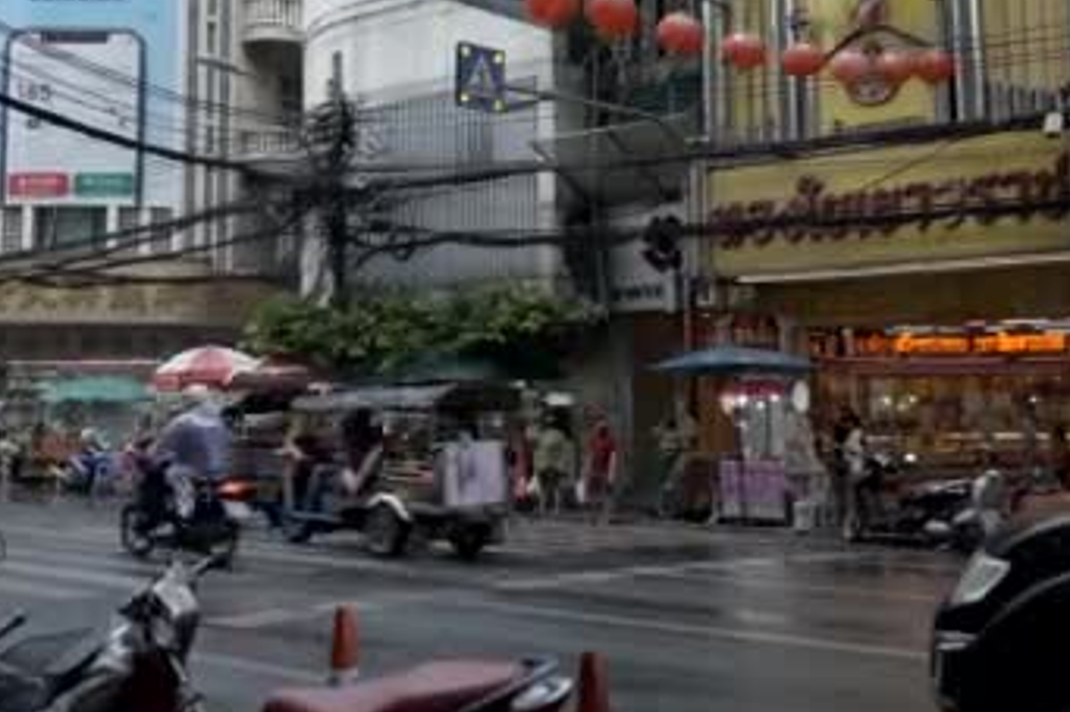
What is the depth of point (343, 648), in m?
7.160
